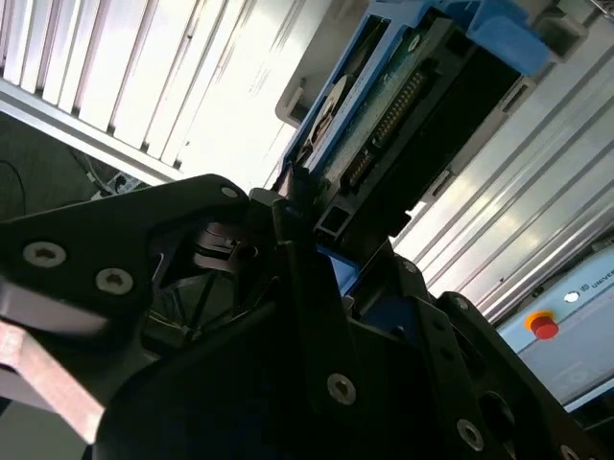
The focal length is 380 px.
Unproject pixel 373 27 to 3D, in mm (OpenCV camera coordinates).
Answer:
(29, -86, 162)

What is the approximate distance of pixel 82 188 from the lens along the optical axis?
54.98 inches

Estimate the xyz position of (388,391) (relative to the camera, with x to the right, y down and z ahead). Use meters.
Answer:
(0.016, 0.033, 0.075)

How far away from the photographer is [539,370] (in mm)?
546

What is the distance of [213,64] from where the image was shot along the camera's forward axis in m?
0.387

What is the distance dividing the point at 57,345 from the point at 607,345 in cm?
66.1

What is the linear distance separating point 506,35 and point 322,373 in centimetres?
8.7

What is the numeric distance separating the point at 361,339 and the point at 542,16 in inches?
15.56

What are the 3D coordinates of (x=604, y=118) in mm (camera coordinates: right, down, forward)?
(316, -116, 396)

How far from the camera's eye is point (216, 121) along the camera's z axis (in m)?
0.417

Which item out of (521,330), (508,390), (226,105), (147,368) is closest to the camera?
(147,368)

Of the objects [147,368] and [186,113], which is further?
[186,113]

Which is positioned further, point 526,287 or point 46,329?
point 526,287

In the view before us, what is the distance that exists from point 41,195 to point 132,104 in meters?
1.290

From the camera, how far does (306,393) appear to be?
0.200 feet

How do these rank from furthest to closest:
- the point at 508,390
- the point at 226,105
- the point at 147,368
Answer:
the point at 226,105
the point at 508,390
the point at 147,368

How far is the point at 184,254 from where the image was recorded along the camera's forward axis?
0.101 m

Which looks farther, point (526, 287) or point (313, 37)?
point (526, 287)

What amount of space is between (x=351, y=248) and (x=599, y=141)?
42.9cm

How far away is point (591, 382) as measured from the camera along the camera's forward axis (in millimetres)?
558

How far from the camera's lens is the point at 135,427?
0.052 m

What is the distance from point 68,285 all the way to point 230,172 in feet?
1.295

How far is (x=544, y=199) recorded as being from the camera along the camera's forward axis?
44.8 centimetres
